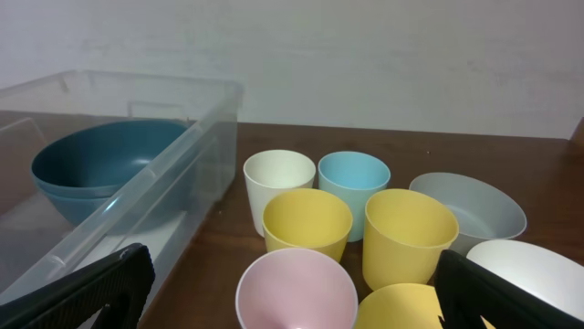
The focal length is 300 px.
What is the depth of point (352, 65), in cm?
54.5
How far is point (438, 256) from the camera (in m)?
0.23
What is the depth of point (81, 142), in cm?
35.9
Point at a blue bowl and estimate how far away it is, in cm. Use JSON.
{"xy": [84, 167], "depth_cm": 36.0}
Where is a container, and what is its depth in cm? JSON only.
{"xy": [61, 250], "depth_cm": 13.9}
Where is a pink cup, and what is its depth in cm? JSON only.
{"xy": [297, 292], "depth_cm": 23.0}
